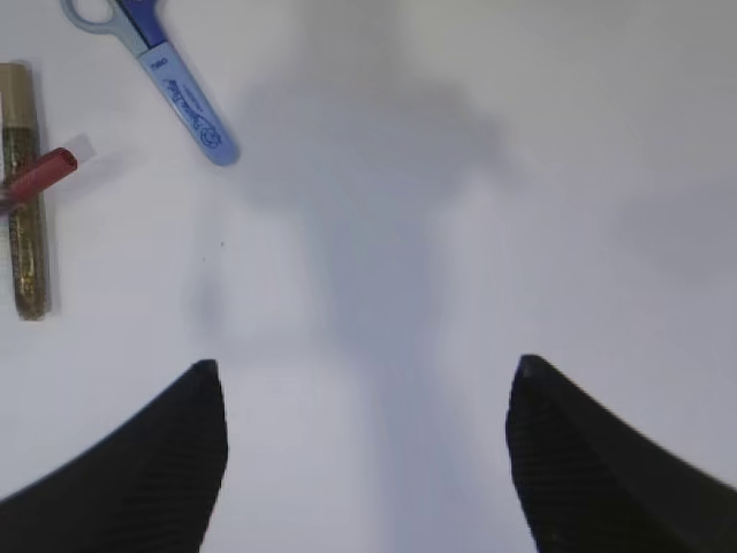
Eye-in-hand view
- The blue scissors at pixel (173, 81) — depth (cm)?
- ~29.6 centimetres
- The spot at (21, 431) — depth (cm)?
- ~30.2 centimetres
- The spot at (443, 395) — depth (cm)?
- ~32.5 centimetres
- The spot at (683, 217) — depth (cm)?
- ~33.6 centimetres
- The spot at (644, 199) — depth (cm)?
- ~33.3 centimetres
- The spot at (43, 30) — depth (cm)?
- ~29.5 centimetres
